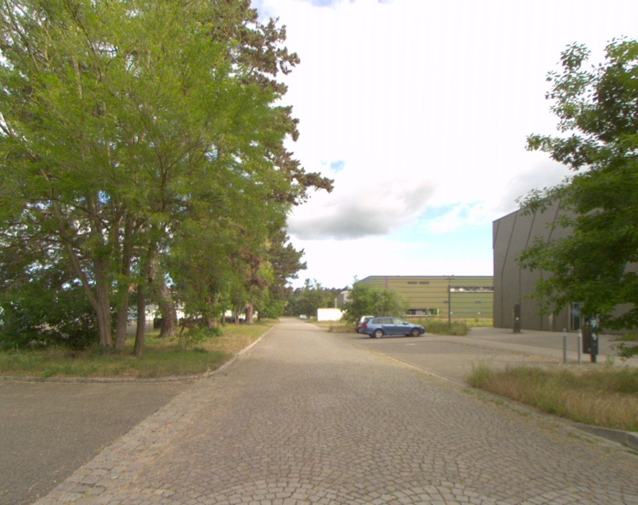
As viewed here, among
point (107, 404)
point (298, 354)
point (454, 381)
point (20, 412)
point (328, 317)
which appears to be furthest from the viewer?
point (328, 317)

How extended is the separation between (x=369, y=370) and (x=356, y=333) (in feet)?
76.8

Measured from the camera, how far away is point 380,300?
7587 cm

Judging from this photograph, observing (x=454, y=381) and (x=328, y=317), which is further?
(x=328, y=317)

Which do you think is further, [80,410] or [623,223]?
[623,223]

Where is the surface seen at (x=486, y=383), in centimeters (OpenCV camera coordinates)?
(365, 291, 859)

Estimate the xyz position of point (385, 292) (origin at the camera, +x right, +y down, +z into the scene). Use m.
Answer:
(12.39, 8.05, 76.25)

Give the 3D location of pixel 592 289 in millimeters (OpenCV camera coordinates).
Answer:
(4683, 688, 7129)

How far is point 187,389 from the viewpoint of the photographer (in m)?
8.95

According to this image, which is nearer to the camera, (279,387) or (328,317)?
(279,387)

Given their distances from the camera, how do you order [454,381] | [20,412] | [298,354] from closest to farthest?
[20,412] → [454,381] → [298,354]

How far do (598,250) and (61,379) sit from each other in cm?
1146

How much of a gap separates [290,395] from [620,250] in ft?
22.3

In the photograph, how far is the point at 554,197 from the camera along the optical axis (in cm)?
843

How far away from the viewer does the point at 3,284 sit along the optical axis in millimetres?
15877

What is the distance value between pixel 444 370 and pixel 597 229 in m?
6.48

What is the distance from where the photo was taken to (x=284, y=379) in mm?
9817

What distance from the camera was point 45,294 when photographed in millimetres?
11991

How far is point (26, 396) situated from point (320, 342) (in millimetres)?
16855

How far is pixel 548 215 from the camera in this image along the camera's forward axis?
7.63 m

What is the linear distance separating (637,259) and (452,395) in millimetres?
4442

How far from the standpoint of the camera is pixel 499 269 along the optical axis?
3710cm

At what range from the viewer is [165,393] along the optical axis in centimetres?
812
